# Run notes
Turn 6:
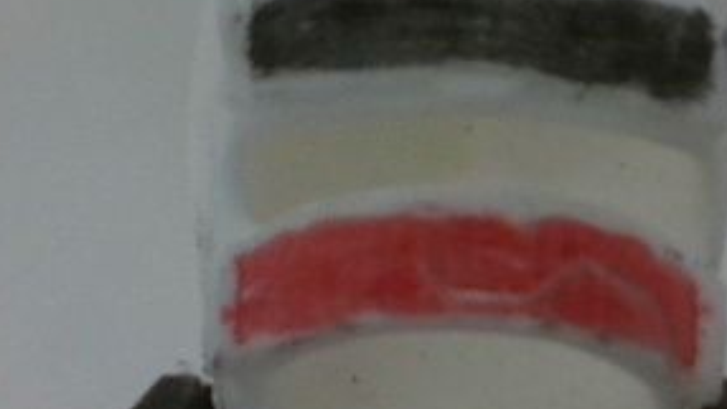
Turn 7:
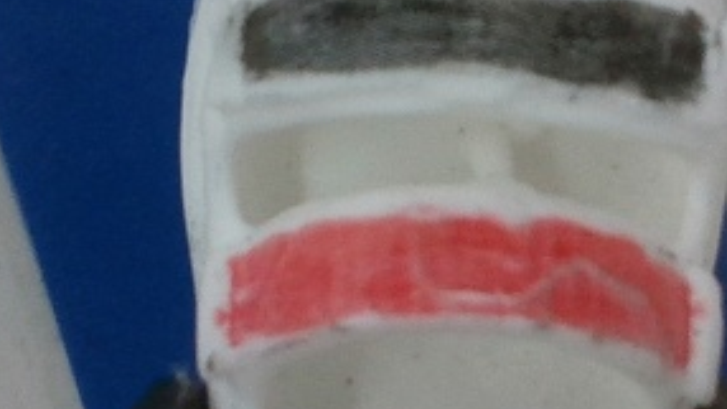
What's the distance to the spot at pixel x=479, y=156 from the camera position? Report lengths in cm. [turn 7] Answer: Depth: 9.5 centimeters.
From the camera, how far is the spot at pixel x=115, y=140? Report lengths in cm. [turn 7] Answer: Close to 15.2 centimeters.
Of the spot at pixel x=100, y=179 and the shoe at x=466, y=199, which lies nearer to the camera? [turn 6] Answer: Looks like the shoe at x=466, y=199.
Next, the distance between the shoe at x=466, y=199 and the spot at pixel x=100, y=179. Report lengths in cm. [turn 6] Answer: 14.1 centimeters
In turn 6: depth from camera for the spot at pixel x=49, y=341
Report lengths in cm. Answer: 22.1 centimeters, roughly.
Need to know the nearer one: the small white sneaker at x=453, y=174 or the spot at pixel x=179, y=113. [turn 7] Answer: The small white sneaker at x=453, y=174 is in front.
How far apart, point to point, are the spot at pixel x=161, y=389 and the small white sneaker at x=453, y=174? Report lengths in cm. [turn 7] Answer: Approximately 4.1 centimeters.
